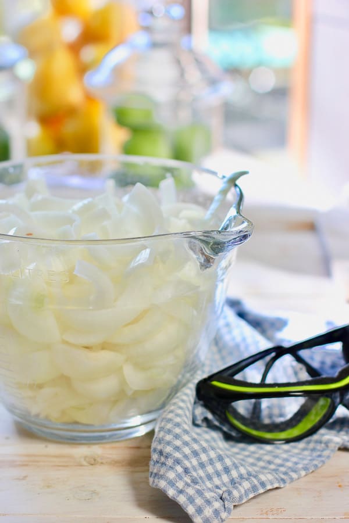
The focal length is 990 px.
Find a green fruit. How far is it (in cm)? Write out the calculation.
Pixel: (149, 143)
Endpoints: (125, 142), (170, 144)
Apparent size = sqrt((170 - 125)**2 + (144 - 142)**2) = 45 px
Physical size ~ 4.8 cm
Depth = focal length * physical size / apparent size = 990 * 4.8 / 45 = 105.6 cm
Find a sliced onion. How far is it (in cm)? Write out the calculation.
Pixel: (85, 361)
Endpoints: (53, 357), (120, 365)
Apparent size = sqrt((120 - 53)**2 + (365 - 357)**2) = 67 px
Physical size ~ 4.1 cm
Depth = focal length * physical size / apparent size = 990 * 4.1 / 67 = 60.6 cm
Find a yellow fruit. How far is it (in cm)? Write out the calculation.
Pixel: (56, 85)
Endpoints: (46, 118), (65, 47)
Apparent size = sqrt((65 - 46)**2 + (118 - 47)**2) = 73 px
Physical size ~ 8.2 cm
Depth = focal length * physical size / apparent size = 990 * 8.2 / 73 = 111.2 cm
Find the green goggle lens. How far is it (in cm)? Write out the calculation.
Pixel: (280, 418)
Endpoints: (229, 421), (331, 414)
Apparent size = sqrt((331 - 229)**2 + (421 - 414)**2) = 102 px
Physical size ~ 6.6 cm
Depth = focal length * physical size / apparent size = 990 * 6.6 / 102 = 64.1 cm
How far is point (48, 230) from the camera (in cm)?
62.2
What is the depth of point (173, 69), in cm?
109.8
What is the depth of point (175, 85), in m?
1.090
